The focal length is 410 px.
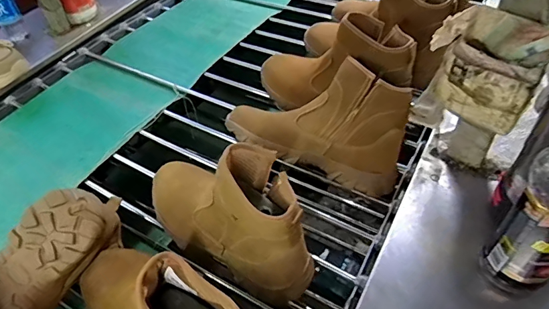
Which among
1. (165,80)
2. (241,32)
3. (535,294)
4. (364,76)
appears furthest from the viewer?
(241,32)

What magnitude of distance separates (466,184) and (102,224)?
0.519 meters

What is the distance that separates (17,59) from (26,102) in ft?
0.305

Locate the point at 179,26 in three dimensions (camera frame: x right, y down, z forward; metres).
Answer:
(-0.250, -0.337, 1.049)

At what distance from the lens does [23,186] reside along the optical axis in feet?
2.254

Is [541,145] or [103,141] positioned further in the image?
[103,141]

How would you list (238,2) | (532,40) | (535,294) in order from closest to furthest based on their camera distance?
(532,40), (535,294), (238,2)

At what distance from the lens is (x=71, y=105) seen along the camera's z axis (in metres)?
0.825

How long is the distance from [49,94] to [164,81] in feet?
0.817

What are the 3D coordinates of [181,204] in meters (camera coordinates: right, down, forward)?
(-0.131, 0.069, 0.571)

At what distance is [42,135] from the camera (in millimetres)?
762

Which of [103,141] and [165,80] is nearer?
[103,141]

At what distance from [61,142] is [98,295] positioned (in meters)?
0.361

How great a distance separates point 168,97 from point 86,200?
401 mm

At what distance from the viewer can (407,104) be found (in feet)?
2.024

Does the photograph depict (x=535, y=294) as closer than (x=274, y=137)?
Yes

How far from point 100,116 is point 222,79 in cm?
26.4

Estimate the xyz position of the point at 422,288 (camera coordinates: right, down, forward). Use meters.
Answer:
(0.179, 0.162, 0.536)

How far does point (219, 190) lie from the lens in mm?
499

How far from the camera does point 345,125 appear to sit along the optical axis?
25.36 inches

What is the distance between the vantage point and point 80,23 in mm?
979

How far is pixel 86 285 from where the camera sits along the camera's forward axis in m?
0.512

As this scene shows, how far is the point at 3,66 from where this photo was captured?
783mm
